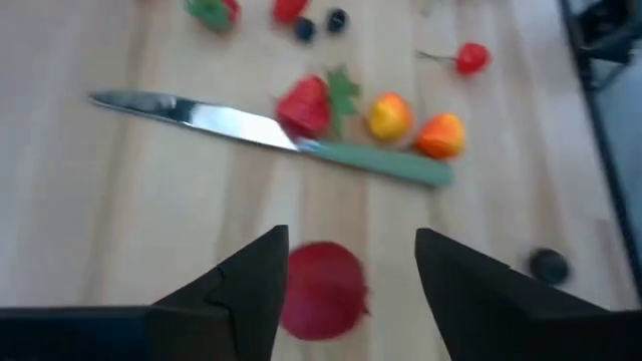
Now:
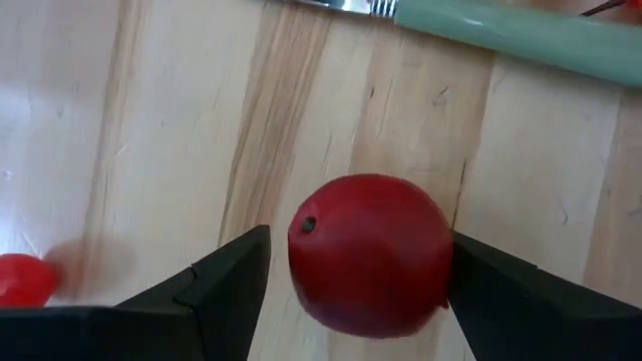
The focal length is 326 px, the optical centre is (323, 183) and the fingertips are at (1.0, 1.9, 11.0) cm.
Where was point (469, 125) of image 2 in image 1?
[360, 209]
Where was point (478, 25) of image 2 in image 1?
[356, 157]
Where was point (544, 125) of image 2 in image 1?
[397, 207]
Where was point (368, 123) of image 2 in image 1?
[306, 210]
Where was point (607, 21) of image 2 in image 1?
[413, 155]
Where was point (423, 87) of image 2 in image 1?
[333, 189]
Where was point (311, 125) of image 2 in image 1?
[271, 213]
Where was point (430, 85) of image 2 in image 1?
[337, 188]
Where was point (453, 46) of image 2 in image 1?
[345, 167]
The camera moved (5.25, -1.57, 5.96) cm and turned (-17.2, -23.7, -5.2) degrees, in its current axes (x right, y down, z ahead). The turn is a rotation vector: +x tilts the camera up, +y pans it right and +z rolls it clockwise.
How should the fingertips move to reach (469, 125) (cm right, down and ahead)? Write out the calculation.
Same point in image 1: (360, 209)
Lens distortion: small
Corrected for the turn = (360, 209) rotated by (17.2, 23.7, 5.2) degrees = (518, 116)
Disparity in x = 518 - 469 = 49 px
Pixels from centre = 518 - 323 = 195 px
Depth = (focal length × move right - pixels from centre × move ahead) / disparity = (326 × 5.25 - 195 × 5.96) / 49 = (1711.5 - 1162.2) / 49 = 549.3 / 49 = 11.2 cm
Right of the camera = (x - centre x) × depth / focal length = (469 - 323) × 11.2 / 326 = 5.0 cm
Down from the camera = (y - centre y) × depth / focal length = (125 - 183) × 11.2 / 326 = -2.0 cm
Offset = (right, down, depth) - fingertips = (5.0, -2.0, 11.2) - (1.0, 1.9, 11.0) = (4.0, -3.9, 0.2) cm
Between the fingers? no
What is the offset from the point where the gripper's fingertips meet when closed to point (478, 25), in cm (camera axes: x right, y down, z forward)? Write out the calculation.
Same point in image 1: (356, 157)
Lens distortion: small
Corrected for the turn = (356, 157) rotated by (17.2, 23.7, 5.2) degrees = (526, 50)
Disparity in x = 526 - 478 = 48 px
Pixels from centre = 526 - 323 = 203 px
Depth = (focal length × move right - pixels from centre × move ahead) / disparity = (326 × 5.25 - 203 × 5.96) / 48 = (1711.5 - 1209.88) / 48 = 501.62 / 48 = 10.5 cm
Right of the camera = (x - centre x) × depth / focal length = (478 - 323) × 10.5 / 326 = 5.0 cm
Down from the camera = (y - centre y) × depth / focal length = (25 - 183) × 10.5 / 326 = -5.1 cm
Offset = (right, down, depth) - fingertips = (5.0, -5.1, 10.5) - (1.0, 1.9, 11.0) = (4.0, -7.0, -0.5) cm
Between the fingers? no
